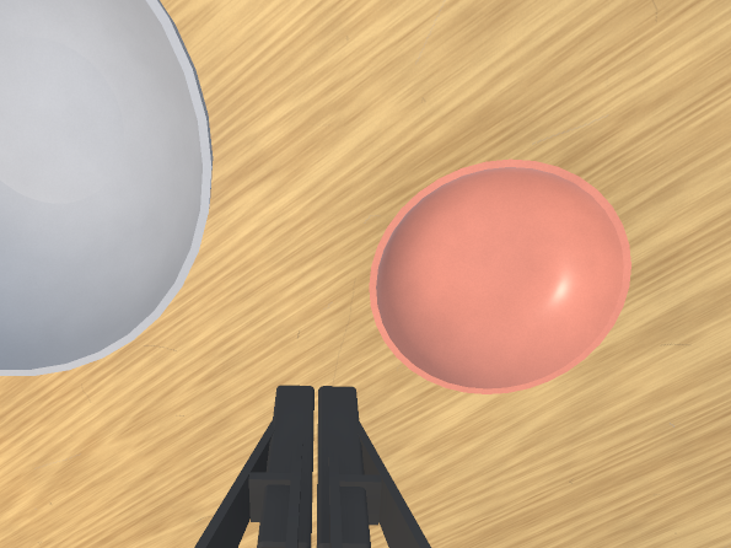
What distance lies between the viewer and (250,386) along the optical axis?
11.96 inches

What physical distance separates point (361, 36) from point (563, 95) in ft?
0.285

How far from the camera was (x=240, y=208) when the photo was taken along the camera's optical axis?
267 mm

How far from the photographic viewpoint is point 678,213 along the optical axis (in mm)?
274

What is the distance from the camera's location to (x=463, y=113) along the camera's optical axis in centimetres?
25.5

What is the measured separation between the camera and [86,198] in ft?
0.849

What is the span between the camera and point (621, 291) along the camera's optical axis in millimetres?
257

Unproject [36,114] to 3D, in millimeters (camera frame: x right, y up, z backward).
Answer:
(-144, 70, -244)

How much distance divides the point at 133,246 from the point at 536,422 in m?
0.221

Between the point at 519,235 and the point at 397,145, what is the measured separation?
0.224 ft

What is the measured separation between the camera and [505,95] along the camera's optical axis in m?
0.252

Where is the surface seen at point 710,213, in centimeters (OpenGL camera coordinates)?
(15.0, 2.7, -27.5)

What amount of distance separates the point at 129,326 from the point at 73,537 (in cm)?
20.9

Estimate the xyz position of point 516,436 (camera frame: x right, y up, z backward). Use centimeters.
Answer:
(7.9, -8.6, -31.9)

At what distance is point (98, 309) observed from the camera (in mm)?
240

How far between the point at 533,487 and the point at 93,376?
0.247 meters

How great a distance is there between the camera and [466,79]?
0.249 metres
